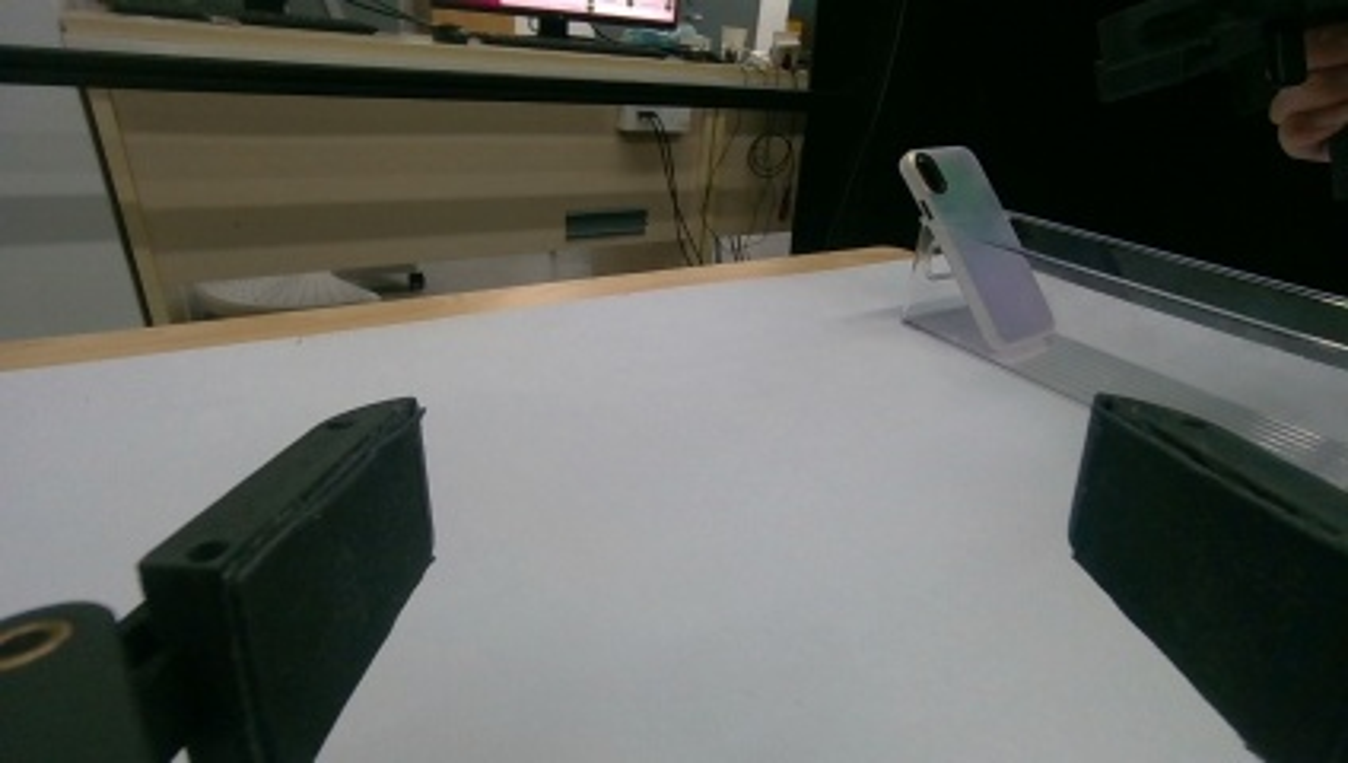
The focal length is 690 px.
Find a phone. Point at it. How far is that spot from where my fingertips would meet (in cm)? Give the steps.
Where the fingertips would meet: pixel (733, 426), depth ≈ 11.4 cm
Phone: pixel (968, 220), depth ≈ 45.2 cm
Forward = object depth − fingertip depth = 45.2 − 11.4 = 33.8 cm
Right of the fingertips ≈ 18.3 cm
Down from the fingertips ≈ -11.3 cm
Distance = √(forward² + right² + down²) = √(33.8² + 18.3² + (-11.3)²) = 40.1 cm
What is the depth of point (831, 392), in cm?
37.6
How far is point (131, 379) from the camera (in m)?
0.32
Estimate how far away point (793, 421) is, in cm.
34.3
